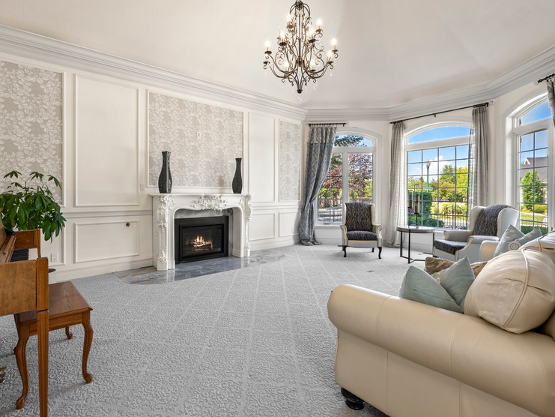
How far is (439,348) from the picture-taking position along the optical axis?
4.12ft

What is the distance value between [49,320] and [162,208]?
2795 mm

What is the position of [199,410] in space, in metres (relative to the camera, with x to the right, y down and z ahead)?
(-0.41, 1.05, 1.68)

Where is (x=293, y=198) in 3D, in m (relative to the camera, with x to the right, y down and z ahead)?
(0.34, -0.23, 6.75)

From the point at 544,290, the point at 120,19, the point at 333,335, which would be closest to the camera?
the point at 544,290

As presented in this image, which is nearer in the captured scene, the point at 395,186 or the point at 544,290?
the point at 544,290

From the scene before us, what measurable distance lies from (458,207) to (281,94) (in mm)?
3963

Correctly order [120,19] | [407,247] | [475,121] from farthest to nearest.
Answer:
[407,247] → [475,121] → [120,19]

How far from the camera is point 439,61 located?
5369 millimetres

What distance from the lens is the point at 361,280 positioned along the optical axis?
163 inches

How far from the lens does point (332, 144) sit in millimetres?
6752

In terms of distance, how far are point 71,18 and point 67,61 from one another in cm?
50

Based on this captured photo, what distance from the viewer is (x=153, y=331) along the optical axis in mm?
2575

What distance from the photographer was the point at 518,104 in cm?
481

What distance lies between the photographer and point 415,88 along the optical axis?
20.0 ft

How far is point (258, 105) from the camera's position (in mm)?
5932

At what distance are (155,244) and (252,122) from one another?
2850mm

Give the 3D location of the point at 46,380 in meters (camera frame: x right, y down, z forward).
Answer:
(-1.05, 0.77, 1.42)

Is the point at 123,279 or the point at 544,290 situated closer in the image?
the point at 544,290

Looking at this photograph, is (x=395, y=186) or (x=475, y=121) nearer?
(x=475, y=121)

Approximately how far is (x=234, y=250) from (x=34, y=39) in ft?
13.1

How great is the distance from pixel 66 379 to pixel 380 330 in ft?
6.12

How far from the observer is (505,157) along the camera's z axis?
509cm
